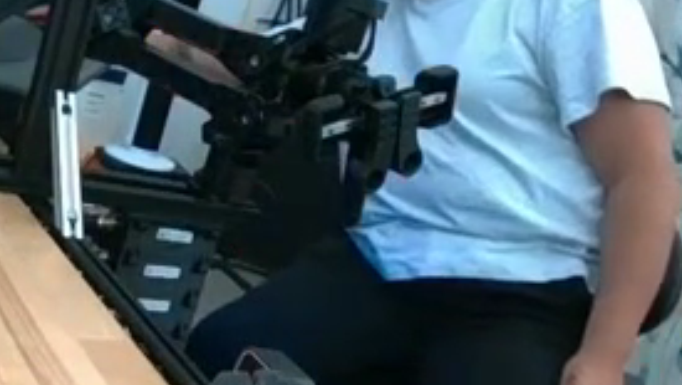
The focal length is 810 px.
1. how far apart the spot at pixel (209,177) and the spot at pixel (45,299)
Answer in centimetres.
approx. 40.6cm
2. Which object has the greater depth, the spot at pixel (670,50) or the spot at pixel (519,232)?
the spot at pixel (670,50)
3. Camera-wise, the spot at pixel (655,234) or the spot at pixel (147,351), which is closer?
the spot at pixel (147,351)
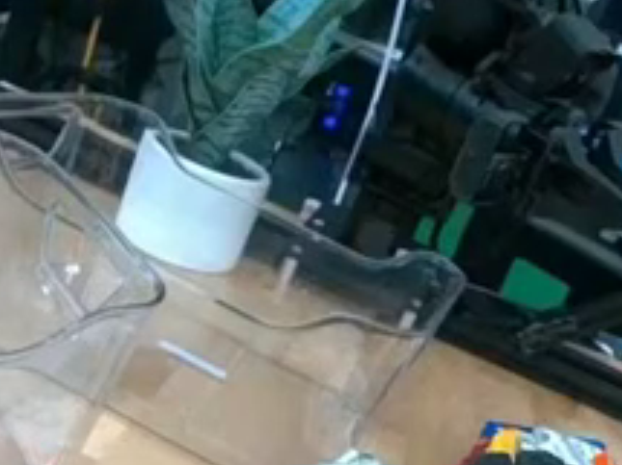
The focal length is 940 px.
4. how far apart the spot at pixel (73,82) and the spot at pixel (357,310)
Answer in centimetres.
approx. 199.4cm
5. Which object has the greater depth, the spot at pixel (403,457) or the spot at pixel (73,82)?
the spot at pixel (73,82)
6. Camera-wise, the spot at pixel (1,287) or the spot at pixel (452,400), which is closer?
the spot at pixel (1,287)
